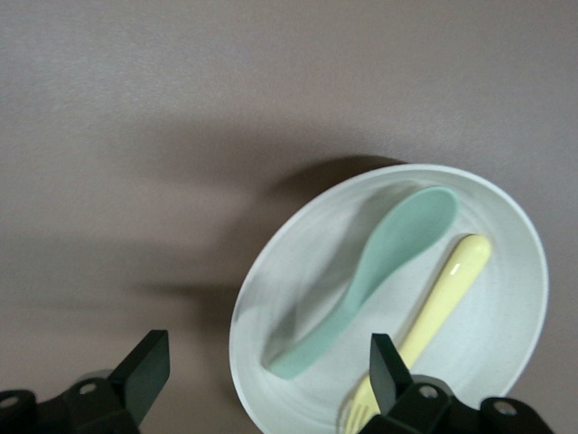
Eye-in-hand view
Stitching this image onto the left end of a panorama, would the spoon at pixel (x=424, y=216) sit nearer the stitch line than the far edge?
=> yes
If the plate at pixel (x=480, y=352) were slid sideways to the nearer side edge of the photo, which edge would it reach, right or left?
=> right
